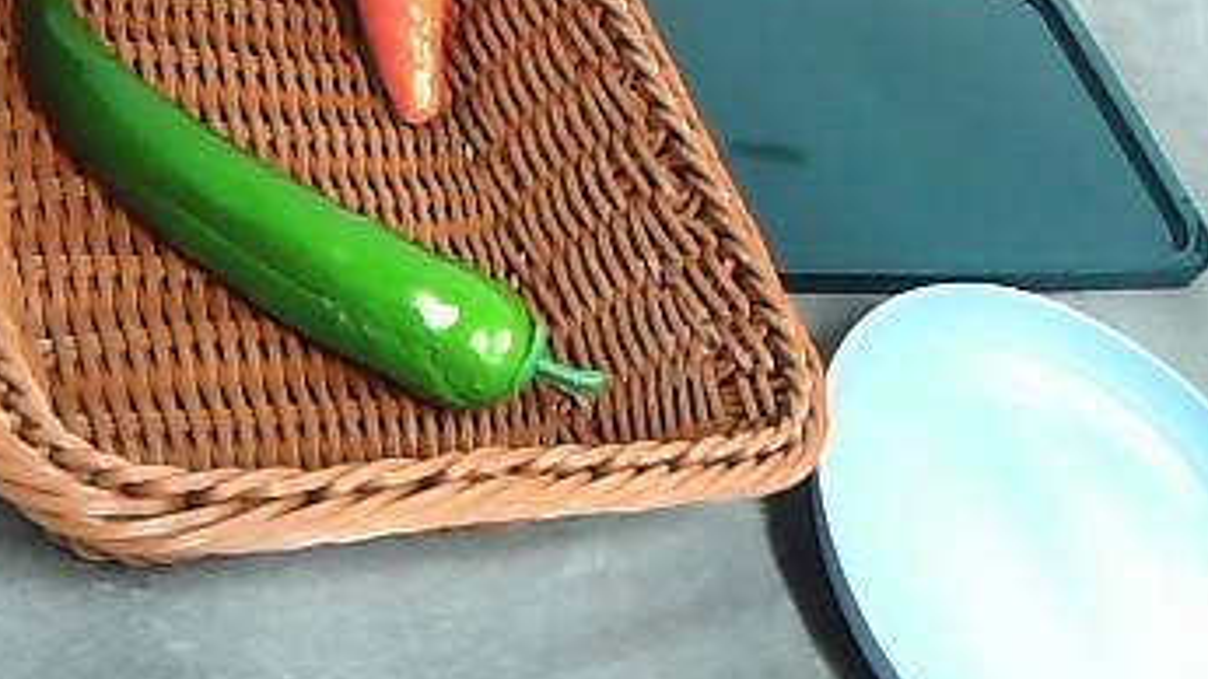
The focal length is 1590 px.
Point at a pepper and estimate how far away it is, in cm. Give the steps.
Location: (271, 229)
Edge pixels: (18, 34), (515, 393)
Apparent span = √((515 − 18)² + (393 − 34)²) = 613 px
Physical span ≈ 13.8 cm
Depth = focal length × physical span / apparent span = 1590 × 13.8 / 613 = 35.8 cm
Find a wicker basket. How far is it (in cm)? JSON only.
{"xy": [684, 351], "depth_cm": 39.0}
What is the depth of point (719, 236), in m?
0.391
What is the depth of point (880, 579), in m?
0.438
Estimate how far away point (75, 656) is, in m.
0.315
